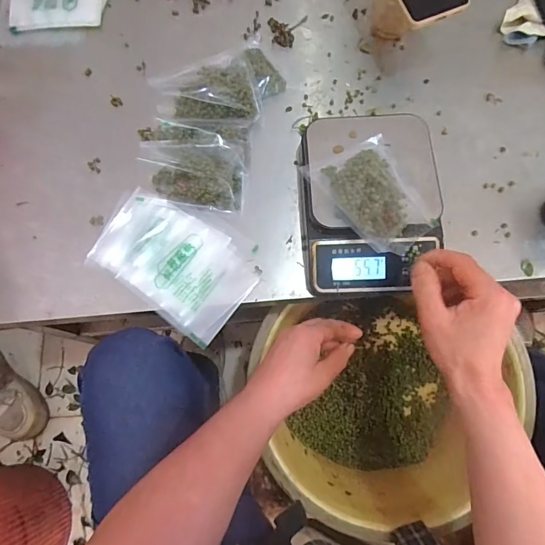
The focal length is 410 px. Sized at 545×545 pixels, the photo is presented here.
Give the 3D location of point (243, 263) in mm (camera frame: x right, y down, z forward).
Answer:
(-35, -11, 489)

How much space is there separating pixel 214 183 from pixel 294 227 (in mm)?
113

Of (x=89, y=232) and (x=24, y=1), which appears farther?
(x=24, y=1)

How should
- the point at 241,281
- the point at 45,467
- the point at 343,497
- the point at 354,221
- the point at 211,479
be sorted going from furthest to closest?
1. the point at 45,467
2. the point at 343,497
3. the point at 241,281
4. the point at 354,221
5. the point at 211,479

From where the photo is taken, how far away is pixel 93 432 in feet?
1.32

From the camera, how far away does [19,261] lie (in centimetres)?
50.3

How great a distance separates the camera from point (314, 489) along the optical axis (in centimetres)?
55.2

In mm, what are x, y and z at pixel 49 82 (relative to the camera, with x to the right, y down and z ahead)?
(-322, -274, 577)

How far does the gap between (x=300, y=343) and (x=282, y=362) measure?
0.085ft

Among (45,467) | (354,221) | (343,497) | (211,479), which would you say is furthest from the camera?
(45,467)

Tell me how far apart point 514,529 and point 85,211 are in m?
0.54

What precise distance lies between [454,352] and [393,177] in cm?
20.1

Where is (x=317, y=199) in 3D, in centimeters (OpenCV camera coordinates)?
(5.1, -8.3, 46.2)

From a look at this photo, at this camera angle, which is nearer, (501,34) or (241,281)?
(241,281)

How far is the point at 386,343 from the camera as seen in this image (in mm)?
700

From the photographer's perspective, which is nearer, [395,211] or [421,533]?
[395,211]

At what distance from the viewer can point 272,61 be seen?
58.5cm

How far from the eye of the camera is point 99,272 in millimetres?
484

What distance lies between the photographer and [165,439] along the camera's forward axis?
40.3 centimetres

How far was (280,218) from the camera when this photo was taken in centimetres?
51.7

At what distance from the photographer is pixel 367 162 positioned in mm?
445

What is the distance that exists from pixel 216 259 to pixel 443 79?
16.08 inches

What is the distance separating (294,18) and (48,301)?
533 mm
